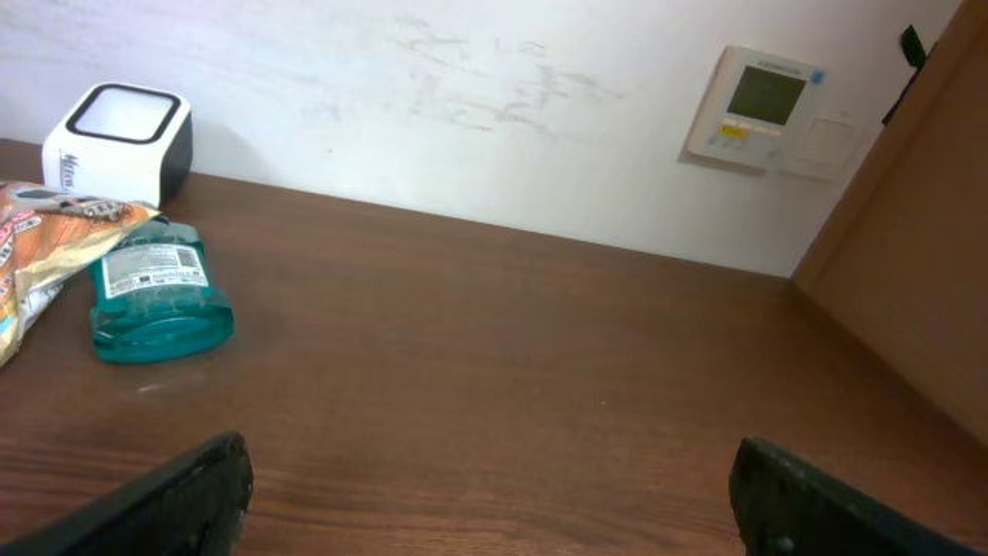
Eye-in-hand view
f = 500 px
> How wide does the wall thermostat near (760,130) measure, in millimetres? Digits only.
128
> Looking at this photo, is the wall thermostat near (760,130) or the teal bottle near (162,311) farther from where the picture was taken?
wall thermostat
> Range to the white barcode scanner near (118,145), in millimetres? Digits only.
437
